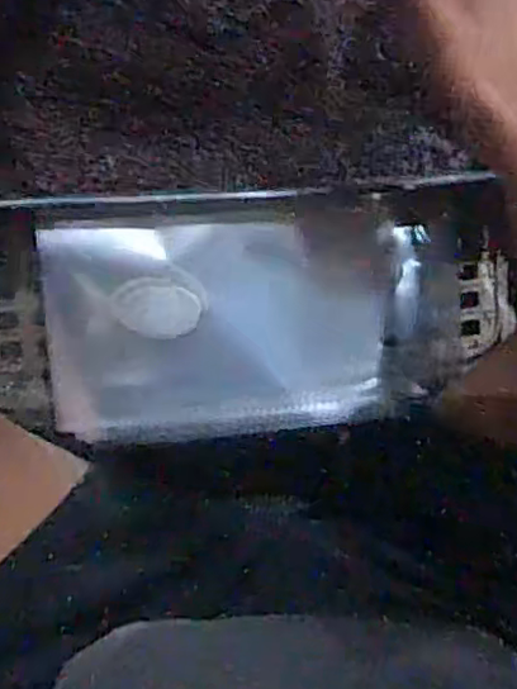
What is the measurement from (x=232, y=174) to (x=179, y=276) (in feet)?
0.240

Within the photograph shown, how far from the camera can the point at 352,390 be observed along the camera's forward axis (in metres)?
0.487

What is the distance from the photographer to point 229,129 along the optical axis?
0.473 m

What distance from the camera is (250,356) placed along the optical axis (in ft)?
1.588

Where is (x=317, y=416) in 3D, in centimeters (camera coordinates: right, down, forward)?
(3.6, 4.3, 48.5)

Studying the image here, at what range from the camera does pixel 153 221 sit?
47.0 centimetres

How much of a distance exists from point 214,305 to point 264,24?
0.179 metres

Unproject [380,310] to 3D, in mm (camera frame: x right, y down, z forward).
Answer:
(79, -23, 498)

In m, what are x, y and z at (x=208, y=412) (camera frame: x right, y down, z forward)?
(-0.031, 0.041, 0.483)

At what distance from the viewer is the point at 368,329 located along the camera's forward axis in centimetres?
49.4

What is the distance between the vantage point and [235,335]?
0.483 m

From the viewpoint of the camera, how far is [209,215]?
18.69 inches

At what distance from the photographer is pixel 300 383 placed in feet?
1.590

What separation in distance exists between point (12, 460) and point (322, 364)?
19.3 cm

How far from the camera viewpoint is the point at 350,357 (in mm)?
489

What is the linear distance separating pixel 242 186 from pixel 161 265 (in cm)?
7.1
